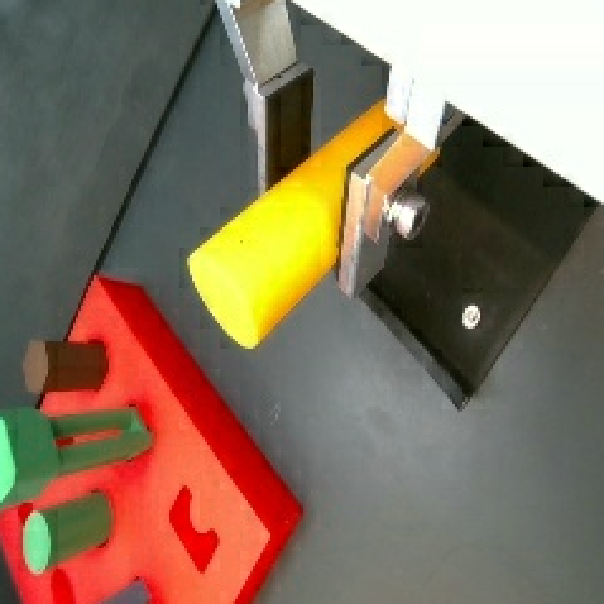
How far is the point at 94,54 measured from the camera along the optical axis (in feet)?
1.15

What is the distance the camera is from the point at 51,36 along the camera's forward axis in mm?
340

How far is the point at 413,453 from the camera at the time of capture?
0.26 meters

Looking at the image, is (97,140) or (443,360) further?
(97,140)

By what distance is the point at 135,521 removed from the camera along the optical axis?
30.1 cm

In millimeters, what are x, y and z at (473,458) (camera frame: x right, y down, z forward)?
(107, 74, 247)

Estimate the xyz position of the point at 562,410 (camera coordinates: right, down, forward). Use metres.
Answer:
(0.150, 0.047, 0.229)

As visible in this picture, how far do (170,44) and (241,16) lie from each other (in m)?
0.28

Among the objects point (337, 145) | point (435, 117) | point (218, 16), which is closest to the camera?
point (435, 117)

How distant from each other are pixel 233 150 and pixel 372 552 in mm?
265

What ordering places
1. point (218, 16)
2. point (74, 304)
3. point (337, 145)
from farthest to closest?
point (74, 304) → point (218, 16) → point (337, 145)

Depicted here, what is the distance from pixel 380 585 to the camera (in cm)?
26.6

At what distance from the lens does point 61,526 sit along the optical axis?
27.8 centimetres

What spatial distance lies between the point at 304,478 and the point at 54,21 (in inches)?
14.07

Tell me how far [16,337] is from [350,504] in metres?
0.37

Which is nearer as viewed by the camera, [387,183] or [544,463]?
[387,183]

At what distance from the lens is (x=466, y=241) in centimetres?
25.3

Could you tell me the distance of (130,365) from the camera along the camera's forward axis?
31.6 cm

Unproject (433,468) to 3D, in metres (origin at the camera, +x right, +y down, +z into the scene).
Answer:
(0.085, 0.082, 0.257)

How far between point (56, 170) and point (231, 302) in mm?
340

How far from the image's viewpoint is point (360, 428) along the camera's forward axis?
28.0 cm

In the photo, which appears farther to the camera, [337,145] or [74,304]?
[74,304]

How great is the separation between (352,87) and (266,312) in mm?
223
